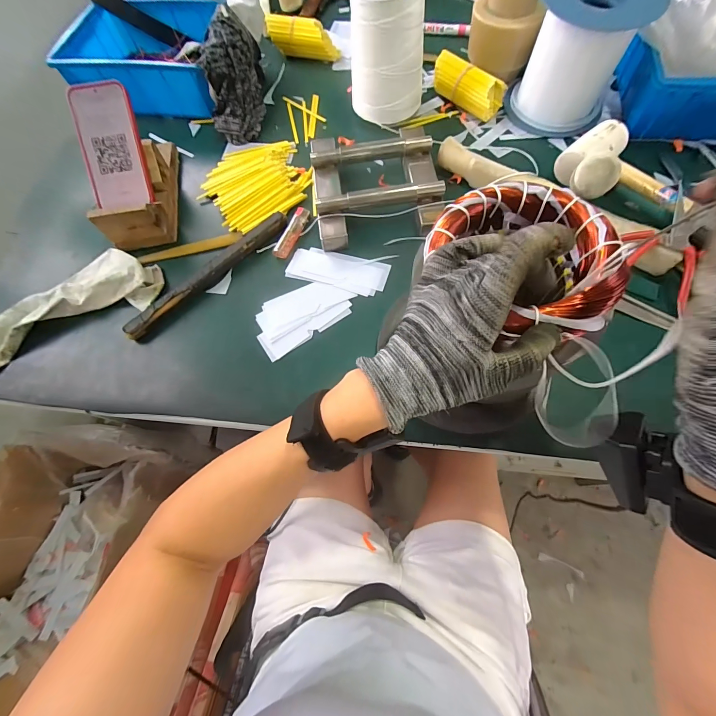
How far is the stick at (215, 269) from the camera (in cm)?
46.0
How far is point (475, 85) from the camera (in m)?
0.528
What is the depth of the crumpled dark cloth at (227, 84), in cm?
56.3
